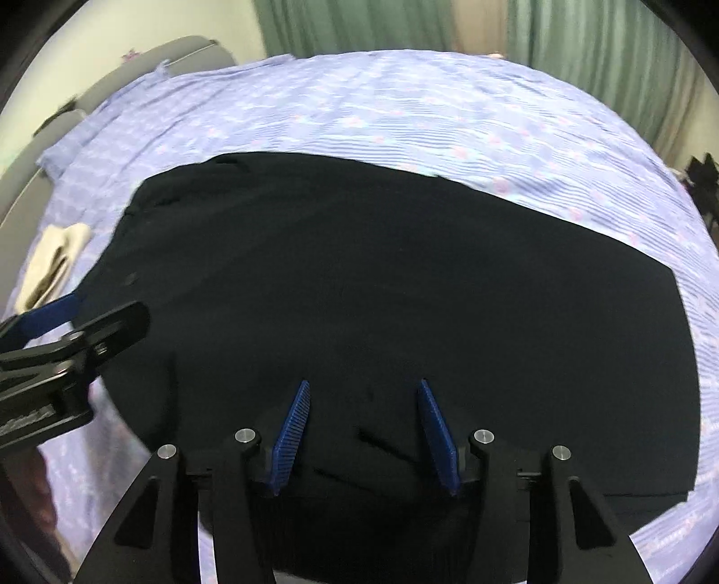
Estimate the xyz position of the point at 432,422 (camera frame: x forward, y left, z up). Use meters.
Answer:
(0.095, -0.025, -0.042)

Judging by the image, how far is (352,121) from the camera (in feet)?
0.94

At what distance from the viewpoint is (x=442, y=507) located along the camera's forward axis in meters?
0.10

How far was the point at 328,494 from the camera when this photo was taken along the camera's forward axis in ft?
0.34

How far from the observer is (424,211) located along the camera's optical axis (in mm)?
185

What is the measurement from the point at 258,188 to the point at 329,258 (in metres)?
0.11

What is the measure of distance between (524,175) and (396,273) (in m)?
0.19

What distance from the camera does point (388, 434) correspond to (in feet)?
0.38

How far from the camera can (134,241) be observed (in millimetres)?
223

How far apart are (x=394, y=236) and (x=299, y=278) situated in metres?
0.07

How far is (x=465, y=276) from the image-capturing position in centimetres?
15.8

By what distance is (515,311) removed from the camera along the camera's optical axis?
14.5 cm

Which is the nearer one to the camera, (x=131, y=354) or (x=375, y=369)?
(x=375, y=369)

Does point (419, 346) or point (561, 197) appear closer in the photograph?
point (419, 346)

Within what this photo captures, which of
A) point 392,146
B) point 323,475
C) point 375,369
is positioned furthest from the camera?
point 392,146

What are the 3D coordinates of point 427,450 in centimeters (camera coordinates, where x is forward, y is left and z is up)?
(11.0, -2.8, -6.3)

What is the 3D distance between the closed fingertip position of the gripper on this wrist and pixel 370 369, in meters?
0.009

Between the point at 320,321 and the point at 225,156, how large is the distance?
0.22 meters

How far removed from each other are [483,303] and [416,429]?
0.262ft

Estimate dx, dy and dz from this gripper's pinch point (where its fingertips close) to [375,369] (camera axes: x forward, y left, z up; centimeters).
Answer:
(0.4, -0.4, 0.7)

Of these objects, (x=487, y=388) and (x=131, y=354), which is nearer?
(x=487, y=388)

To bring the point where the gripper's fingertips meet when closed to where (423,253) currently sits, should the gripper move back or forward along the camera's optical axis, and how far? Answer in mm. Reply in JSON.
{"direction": "forward", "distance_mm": 39}

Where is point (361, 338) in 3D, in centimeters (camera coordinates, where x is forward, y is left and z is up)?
(14.3, 0.1, -1.5)

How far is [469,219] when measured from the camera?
0.590 ft

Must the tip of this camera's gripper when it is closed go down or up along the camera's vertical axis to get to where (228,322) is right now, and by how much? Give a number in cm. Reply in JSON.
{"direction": "up", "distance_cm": 2.8}

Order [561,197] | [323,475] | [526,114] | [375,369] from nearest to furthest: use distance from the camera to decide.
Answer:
1. [323,475]
2. [375,369]
3. [561,197]
4. [526,114]

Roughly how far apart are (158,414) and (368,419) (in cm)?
13.6
